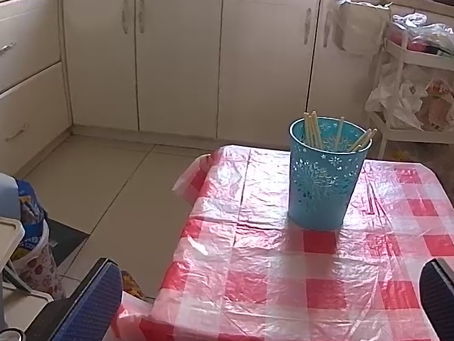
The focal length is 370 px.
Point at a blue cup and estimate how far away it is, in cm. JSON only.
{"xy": [324, 176], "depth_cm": 56.0}
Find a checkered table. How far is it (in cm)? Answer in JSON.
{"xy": [301, 307], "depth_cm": 46.9}
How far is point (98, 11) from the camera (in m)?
1.39
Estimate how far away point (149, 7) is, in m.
1.38
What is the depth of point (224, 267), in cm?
52.2
